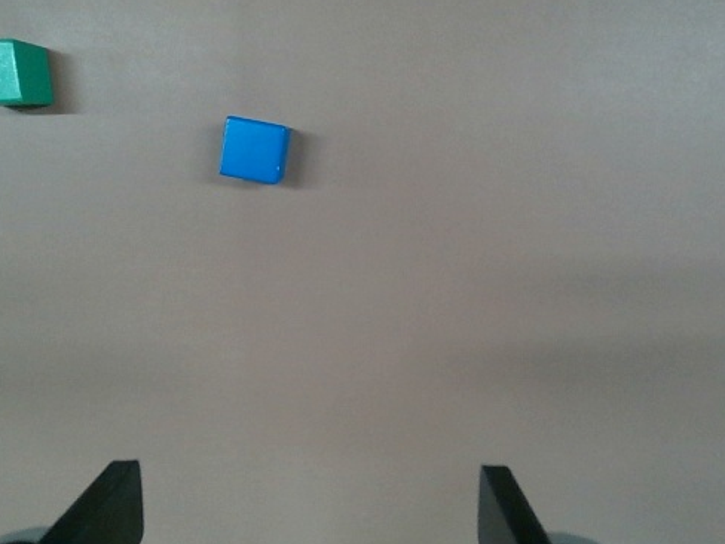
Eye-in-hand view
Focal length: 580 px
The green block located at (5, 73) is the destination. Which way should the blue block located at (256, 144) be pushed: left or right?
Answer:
left
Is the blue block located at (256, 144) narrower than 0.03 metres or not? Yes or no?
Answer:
No
